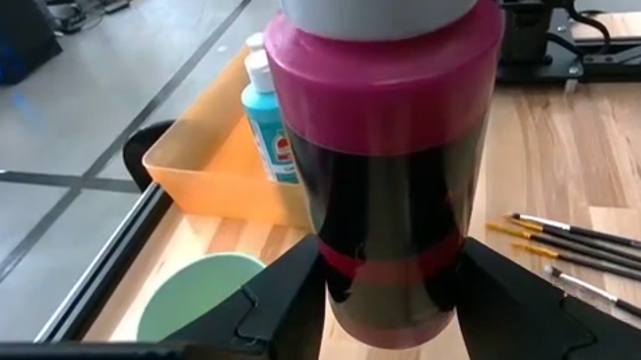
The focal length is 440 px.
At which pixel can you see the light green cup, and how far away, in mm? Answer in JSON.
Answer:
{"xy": [194, 297], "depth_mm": 276}

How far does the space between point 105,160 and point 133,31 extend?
161.6 centimetres

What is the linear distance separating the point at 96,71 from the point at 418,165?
3276mm

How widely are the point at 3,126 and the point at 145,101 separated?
0.826m

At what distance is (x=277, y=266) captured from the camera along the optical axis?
8.6cm

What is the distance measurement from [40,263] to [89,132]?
2.920 feet

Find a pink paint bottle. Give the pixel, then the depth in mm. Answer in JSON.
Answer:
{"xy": [382, 144], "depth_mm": 60}

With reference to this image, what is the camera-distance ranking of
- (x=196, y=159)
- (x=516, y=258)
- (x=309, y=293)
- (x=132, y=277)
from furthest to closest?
(x=196, y=159)
(x=132, y=277)
(x=516, y=258)
(x=309, y=293)

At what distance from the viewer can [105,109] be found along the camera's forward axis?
2.507 metres

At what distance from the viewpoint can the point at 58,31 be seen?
350.0 cm

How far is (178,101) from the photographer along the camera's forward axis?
2432 mm

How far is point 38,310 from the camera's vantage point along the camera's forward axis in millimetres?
1518

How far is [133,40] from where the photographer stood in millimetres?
3203

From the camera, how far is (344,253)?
3.20 inches

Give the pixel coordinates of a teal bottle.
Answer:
(270, 124)

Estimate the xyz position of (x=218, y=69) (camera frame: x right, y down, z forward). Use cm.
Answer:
(-59.9, -65.5, 263.4)

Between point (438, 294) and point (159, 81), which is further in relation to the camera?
point (159, 81)

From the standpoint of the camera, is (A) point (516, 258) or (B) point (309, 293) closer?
(B) point (309, 293)

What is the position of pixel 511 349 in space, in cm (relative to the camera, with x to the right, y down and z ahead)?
(3.2, 2.9, 7.1)

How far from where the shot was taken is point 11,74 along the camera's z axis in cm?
295.4
